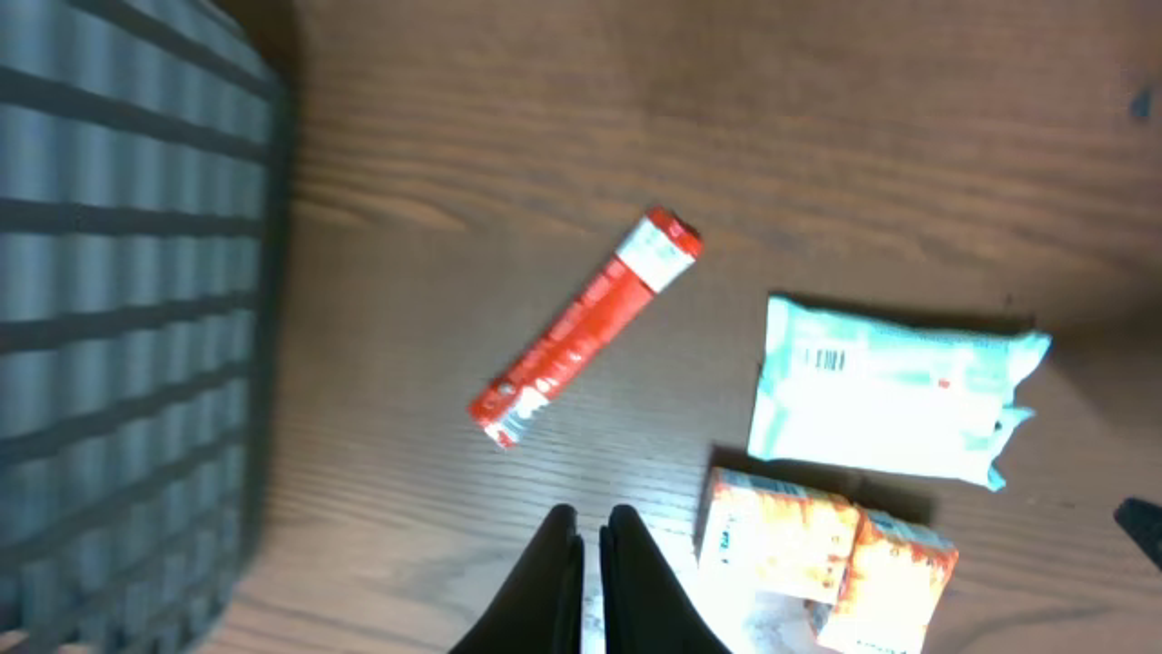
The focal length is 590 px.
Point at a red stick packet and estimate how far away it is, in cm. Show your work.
Pixel: (659, 247)
Opposite edges: (488, 435), (683, 222)
Size in the image = √((683 - 488)² + (435 - 222)²) = 289 px
True size ≈ 16.0 cm
Depth = focal length · true size / size in the image = 590 · 16.0 / 289 = 32.7 cm
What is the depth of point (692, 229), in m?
0.32
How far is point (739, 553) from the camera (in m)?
0.31
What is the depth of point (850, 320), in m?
0.30
